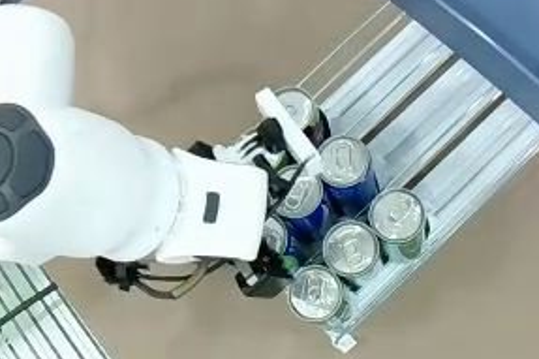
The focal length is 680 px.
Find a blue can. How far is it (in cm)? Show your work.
Pixel: (305, 209)
Edge pixels: (278, 204), (327, 204)
Size in the image = 327 − 278 = 49 px
True size ≈ 4.6 cm
Depth = focal length × true size ÷ size in the image = 680 × 4.6 ÷ 49 = 63.8 cm
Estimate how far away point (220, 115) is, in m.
0.821
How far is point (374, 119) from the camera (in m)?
0.781
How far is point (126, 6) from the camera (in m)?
0.876
